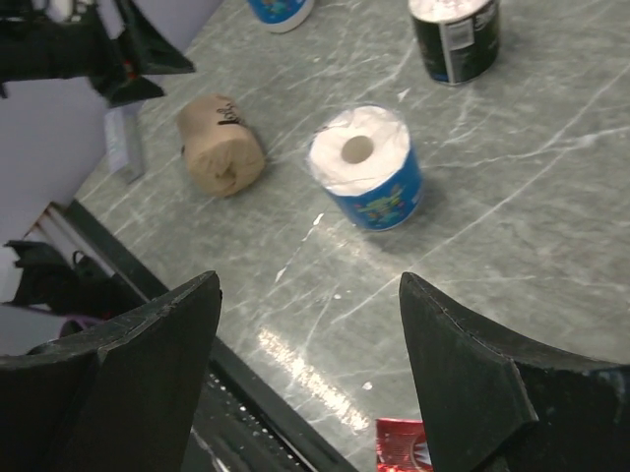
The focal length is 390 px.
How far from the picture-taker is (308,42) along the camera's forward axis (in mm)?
652

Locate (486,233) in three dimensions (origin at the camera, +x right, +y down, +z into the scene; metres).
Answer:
(0.182, 0.000, 0.427)

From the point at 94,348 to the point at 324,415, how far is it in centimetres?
39.3

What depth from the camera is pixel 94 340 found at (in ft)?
0.268

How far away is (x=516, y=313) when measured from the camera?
387 mm

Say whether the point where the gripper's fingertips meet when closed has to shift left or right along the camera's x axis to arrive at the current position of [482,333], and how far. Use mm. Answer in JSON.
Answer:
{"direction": "right", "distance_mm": 41}

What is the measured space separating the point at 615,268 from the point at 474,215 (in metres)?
0.141

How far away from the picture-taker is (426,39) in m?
0.467

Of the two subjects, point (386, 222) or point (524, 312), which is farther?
point (386, 222)

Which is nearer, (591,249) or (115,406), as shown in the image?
(115,406)

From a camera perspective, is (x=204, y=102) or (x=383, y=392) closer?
(x=383, y=392)

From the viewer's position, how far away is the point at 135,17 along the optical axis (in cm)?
43.6

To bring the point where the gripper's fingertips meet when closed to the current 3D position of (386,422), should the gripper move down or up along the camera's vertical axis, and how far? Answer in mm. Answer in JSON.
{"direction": "down", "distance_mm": 157}

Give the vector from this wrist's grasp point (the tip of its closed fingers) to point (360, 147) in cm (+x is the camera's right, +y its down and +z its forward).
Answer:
(4.6, -10.9, 26.0)

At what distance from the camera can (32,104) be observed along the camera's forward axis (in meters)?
0.664

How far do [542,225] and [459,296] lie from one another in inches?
4.56

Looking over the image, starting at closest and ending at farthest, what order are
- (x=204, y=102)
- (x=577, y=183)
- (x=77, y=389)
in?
(x=77, y=389)
(x=577, y=183)
(x=204, y=102)

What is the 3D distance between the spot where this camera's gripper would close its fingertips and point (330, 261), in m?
0.340

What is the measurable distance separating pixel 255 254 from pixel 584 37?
49.6cm

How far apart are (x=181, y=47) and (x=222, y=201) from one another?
43.6 centimetres

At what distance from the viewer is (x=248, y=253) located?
54.1cm

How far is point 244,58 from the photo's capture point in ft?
2.312

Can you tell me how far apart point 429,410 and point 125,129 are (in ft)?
2.503

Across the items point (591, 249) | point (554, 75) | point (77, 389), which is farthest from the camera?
point (554, 75)

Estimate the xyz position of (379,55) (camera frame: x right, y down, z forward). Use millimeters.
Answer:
(86, -269, 581)

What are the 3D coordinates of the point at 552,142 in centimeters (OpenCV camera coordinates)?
(26.1, -10.4, 43.5)

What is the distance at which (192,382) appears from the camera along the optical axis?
0.384ft
